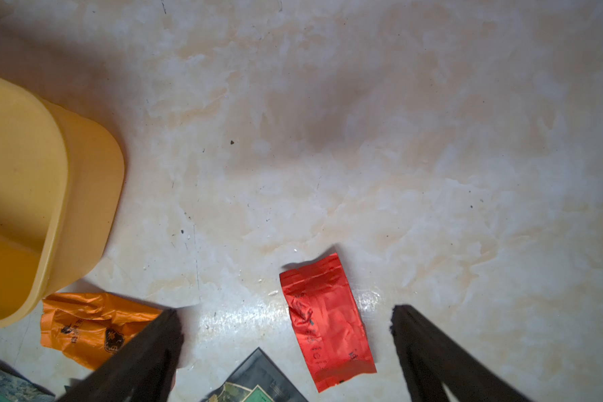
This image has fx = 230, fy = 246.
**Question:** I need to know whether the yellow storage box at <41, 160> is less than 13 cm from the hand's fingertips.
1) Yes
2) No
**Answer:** 2

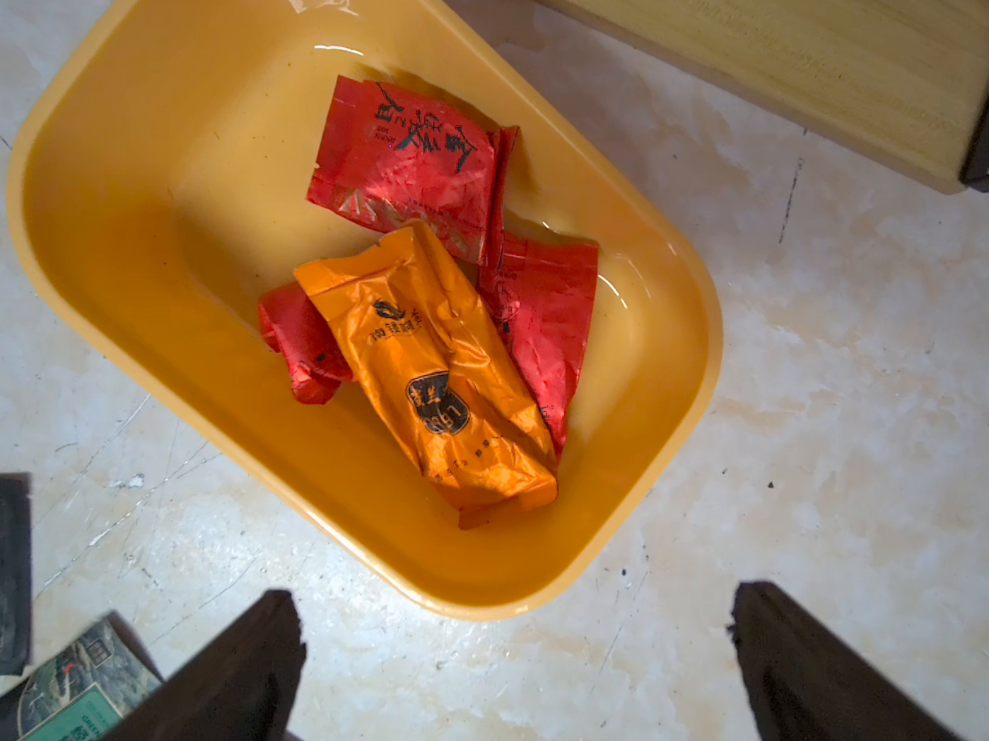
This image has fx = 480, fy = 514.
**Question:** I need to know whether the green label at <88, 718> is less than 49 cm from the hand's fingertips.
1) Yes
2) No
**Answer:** 1

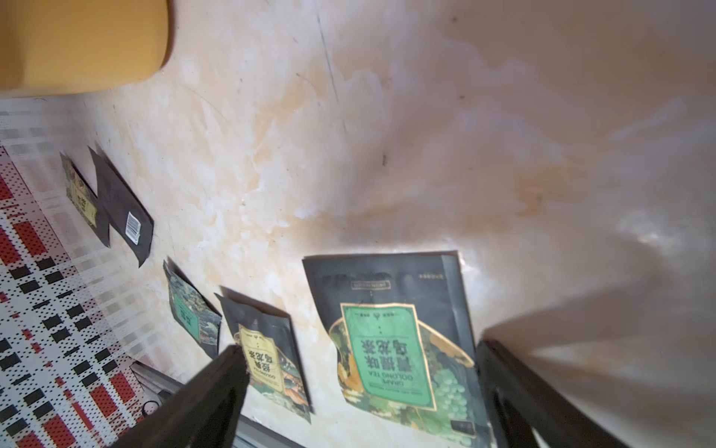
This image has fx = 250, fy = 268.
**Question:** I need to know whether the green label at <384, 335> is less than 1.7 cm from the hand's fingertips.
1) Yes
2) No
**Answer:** 2

